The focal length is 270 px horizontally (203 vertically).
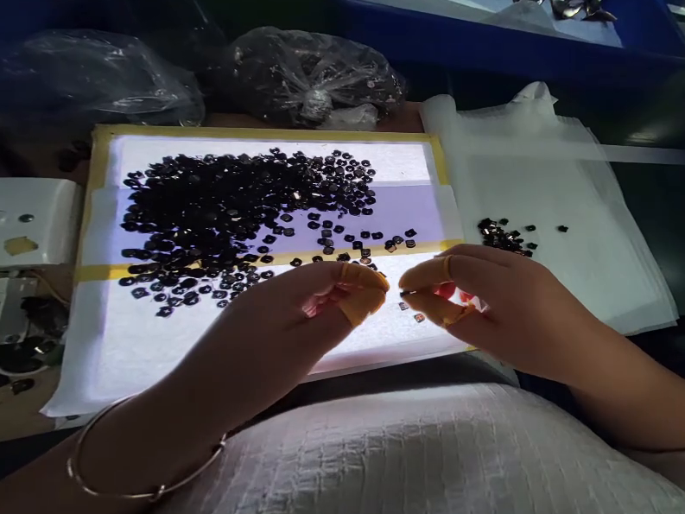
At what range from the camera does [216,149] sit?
0.287 metres

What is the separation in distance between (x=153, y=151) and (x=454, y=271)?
0.298 meters

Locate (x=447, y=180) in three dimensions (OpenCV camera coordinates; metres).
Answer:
(0.109, -0.109, 0.263)

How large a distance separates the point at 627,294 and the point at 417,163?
0.336 metres

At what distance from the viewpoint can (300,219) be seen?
0.877ft

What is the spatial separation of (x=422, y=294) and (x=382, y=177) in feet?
0.566

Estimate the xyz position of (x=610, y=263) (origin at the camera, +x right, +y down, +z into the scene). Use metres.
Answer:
(0.336, 0.015, 0.259)

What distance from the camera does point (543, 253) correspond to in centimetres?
26.9

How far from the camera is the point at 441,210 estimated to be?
25.4 cm

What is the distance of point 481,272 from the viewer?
0.124 meters

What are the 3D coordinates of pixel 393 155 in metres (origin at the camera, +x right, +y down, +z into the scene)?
(0.052, -0.141, 0.273)

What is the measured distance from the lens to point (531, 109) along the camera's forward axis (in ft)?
1.008

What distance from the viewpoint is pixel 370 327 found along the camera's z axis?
23.9cm

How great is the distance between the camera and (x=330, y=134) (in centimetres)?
29.4

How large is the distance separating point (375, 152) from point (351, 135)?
40 mm

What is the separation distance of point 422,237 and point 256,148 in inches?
7.48

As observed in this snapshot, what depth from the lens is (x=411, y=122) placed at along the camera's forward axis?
1.024 feet
